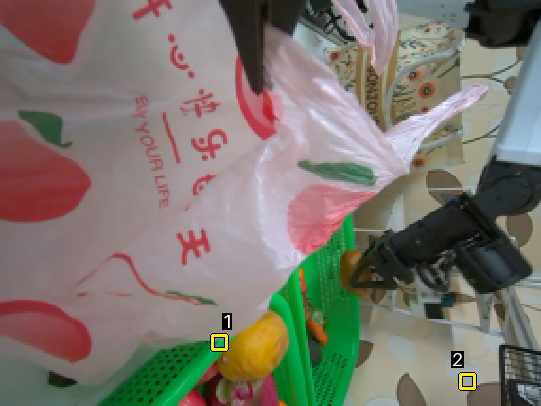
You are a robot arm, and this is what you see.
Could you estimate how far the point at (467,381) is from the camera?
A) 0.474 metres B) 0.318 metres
A)
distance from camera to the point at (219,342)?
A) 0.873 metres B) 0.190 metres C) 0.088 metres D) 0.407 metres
B)
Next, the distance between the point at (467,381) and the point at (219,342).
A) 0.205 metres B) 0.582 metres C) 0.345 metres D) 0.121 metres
B)
